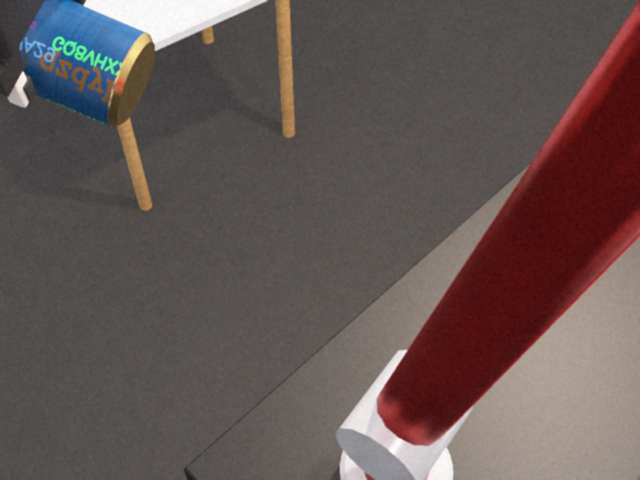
Depth check: which is nearer the camera, the surface at column 174, row 138 or the surface at column 337, row 461? Reply in plain English.
Answer:
Depth-wise, of the surface at column 174, row 138 and the surface at column 337, row 461, the nearer is the surface at column 337, row 461.
Of the surface at column 2, row 166 and the surface at column 47, row 26, which is a longer way from the camera? Reply in plain English.
Answer:
Seen from the camera, of the surface at column 2, row 166 and the surface at column 47, row 26 the further one is the surface at column 2, row 166.
How far from the camera would you say the surface at column 377, row 91 is (feet)? Reply in plain English.
Answer:
From the viewpoint of this photo, the surface at column 377, row 91 is 7.4 feet away.
